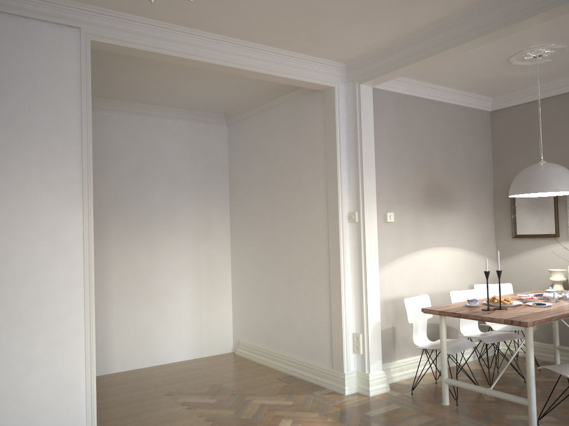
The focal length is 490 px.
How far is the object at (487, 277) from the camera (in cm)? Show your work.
Edges: (487, 258), (484, 310)
Real size: about 38.6 cm
Size in the image = sqrt((487 - 484)^2 + (310 - 258)^2) = 52 px
Depth = focal length * real size / size in the image = 490 * 38.6 / 52 = 363.7 cm
